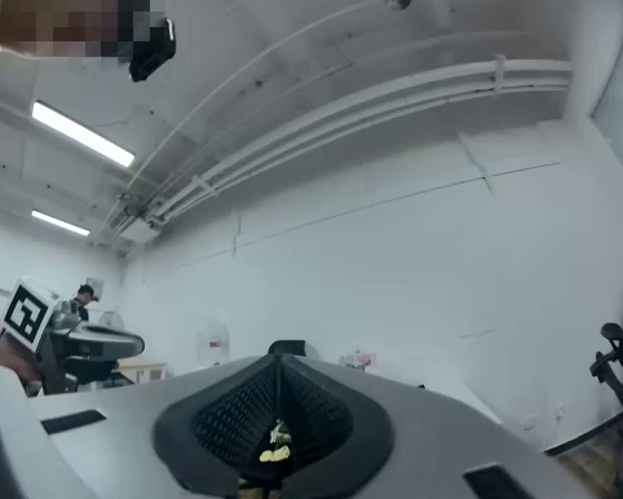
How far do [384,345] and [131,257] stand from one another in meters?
5.389

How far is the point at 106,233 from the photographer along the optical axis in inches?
111.49

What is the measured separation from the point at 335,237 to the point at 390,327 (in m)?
0.818

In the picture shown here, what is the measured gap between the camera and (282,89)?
6.674ft

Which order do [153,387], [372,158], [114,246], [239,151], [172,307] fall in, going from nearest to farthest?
1. [153,387]
2. [239,151]
3. [372,158]
4. [172,307]
5. [114,246]

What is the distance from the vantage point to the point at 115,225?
7.951ft

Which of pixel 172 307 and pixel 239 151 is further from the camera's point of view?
pixel 172 307

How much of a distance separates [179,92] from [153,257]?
2.842 m

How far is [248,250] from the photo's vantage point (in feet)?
6.564

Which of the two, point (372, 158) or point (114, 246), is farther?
point (114, 246)

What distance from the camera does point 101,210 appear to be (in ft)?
7.809

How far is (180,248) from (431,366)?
329.1 centimetres

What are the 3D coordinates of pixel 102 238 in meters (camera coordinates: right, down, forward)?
(-4.561, -0.336, 2.921)

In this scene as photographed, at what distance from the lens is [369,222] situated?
157.4cm

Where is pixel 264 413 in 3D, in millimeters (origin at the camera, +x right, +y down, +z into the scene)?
(-22, 86, 82)

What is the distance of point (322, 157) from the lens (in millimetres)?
2043

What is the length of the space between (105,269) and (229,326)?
4271mm

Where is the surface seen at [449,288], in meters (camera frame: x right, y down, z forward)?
(0.925, 0.247, 1.189)

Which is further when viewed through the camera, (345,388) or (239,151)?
(239,151)

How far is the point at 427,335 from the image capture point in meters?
1.146

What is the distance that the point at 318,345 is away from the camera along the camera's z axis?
1.392 metres

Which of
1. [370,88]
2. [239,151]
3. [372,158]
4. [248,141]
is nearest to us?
[370,88]

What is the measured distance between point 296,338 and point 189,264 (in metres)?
1.888
